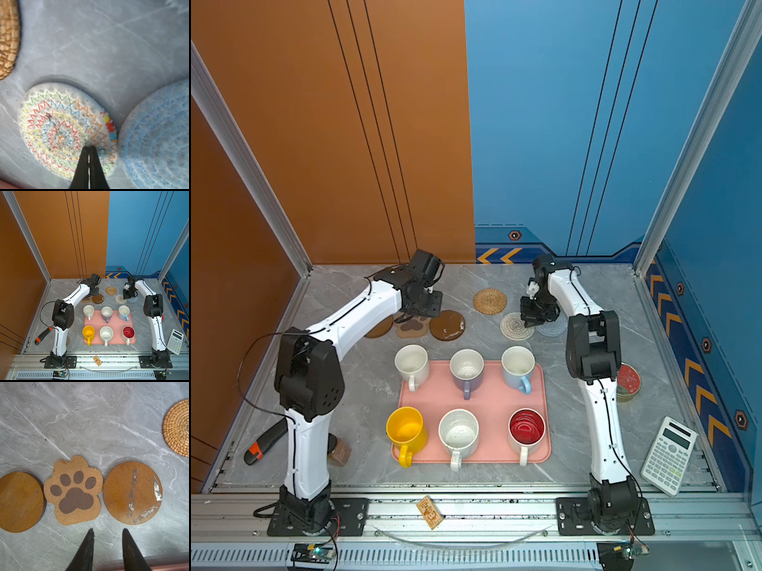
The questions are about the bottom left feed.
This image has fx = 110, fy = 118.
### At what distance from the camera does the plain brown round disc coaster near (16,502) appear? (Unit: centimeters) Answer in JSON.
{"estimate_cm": 20.6}

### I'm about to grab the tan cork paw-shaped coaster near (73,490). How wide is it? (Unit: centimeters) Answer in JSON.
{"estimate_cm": 11.5}

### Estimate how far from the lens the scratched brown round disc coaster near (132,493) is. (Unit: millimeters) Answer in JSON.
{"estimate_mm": 195}

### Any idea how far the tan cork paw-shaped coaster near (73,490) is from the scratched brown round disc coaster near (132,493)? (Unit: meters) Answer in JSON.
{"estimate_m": 0.111}

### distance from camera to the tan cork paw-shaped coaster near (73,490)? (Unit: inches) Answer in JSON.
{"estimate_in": 8.1}

